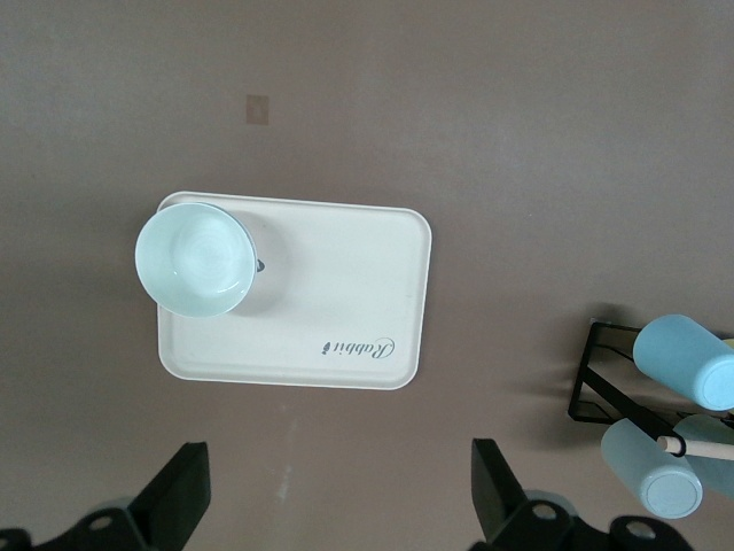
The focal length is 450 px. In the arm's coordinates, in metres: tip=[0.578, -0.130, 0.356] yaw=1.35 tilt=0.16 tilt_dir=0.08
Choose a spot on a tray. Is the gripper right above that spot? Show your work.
Tray: pixel (345, 323)
Going straight down, the gripper lands at: (346, 260)
Offset right in the picture ≈ -0.003 m
Offset up in the picture ≈ -0.074 m
Picture right, in the arm's axes = (cos(yaw), sin(yaw)) = (cos(1.35), sin(1.35)) = (0.219, 0.976)
Picture up, in the arm's axes = (-sin(yaw), cos(yaw)) = (-0.976, 0.219)
Move = offset right × picture right + offset up × picture up = -0.003 × (0.219, 0.976) + (-0.074) × (-0.976, 0.219) = (0.072, -0.019) m
Target = tip + move = (0.578, -0.130) + (0.072, -0.019) = (0.650, -0.149) m
Distance to move = √(0.072² + (-0.019)²) = 0.074 m
Lined up (within 0.02 m)? 0.074 ≥ 0.02, so no
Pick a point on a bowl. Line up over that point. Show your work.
Bowl: pixel (194, 258)
Going straight down, the gripper lands at: (346, 260)
Offset right in the picture ≈ -0.167 m
Offset up in the picture ≈ 0.012 m
Picture right, in the arm's axes = (cos(yaw), sin(yaw)) = (cos(1.35), sin(1.35)) = (0.219, 0.976)
Picture up, in the arm's axes = (-sin(yaw), cos(yaw)) = (-0.976, 0.219)
Move = offset right × picture right + offset up × picture up = -0.167 × (0.219, 0.976) + 0.012 × (-0.976, 0.219) = (-0.048, -0.160) m
Target = tip + move = (0.578, -0.130) + (-0.048, -0.160) = (0.530, -0.290) m
Distance to move = √((-0.048)² + (-0.160)²) = 0.167 m
Lined up already (within 0.02 m)? 0.167 ≥ 0.02, so no
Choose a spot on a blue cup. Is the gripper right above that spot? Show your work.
Blue cup: pixel (685, 358)
Going straight down, the gripper lands at: (346, 260)
Offset right in the picture ≈ 0.317 m
Offset up in the picture ≈ -0.076 m
Picture right, in the arm's axes = (cos(yaw), sin(yaw)) = (cos(1.35), sin(1.35)) = (0.219, 0.976)
Picture up, in the arm's axes = (-sin(yaw), cos(yaw)) = (-0.976, 0.219)
Move = offset right × picture right + offset up × picture up = 0.317 × (0.219, 0.976) + (-0.076) × (-0.976, 0.219) = (0.144, 0.293) m
Target = tip + move = (0.578, -0.130) + (0.144, 0.293) = (0.722, 0.163) m
Distance to move = √(0.144² + 0.293²) = 0.326 m
Lined up (within 0.02 m)? 0.326 ≥ 0.02, so no
